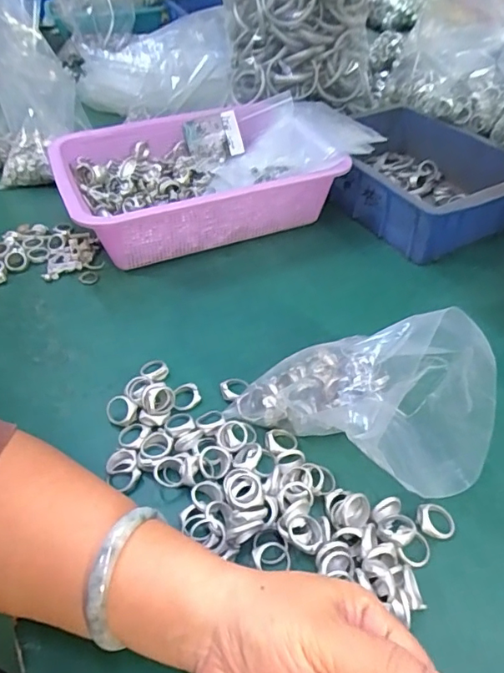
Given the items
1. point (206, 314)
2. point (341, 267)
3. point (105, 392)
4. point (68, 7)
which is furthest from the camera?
point (68, 7)

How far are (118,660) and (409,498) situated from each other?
7.96 inches

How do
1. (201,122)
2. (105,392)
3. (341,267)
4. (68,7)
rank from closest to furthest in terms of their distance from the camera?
(105,392), (341,267), (201,122), (68,7)

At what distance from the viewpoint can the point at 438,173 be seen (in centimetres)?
64.0

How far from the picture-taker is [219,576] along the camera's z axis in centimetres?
23.1

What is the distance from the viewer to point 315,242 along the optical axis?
56.6 cm

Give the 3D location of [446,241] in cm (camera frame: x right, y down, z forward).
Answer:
(20.5, -10.0, 52.1)

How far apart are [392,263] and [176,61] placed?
46.9cm

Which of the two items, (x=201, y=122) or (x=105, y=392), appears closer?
(x=105, y=392)

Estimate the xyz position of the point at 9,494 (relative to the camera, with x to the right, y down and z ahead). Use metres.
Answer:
(-0.130, 0.085, 0.263)

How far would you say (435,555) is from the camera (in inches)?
12.09

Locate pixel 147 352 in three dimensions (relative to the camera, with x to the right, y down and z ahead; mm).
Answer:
(-92, 14, 434)

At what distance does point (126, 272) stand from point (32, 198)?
22.5cm

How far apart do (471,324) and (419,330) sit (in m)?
0.029

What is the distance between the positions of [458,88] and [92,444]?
2.022 feet

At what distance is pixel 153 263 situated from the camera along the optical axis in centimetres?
52.6

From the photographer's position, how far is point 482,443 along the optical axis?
0.285 m

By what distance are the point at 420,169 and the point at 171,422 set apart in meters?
0.472

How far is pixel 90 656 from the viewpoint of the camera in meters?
0.274

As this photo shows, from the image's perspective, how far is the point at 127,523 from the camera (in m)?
0.255

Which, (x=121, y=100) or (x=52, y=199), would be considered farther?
(x=121, y=100)

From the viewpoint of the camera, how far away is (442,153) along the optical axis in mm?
699

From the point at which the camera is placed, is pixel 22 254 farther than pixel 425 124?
No
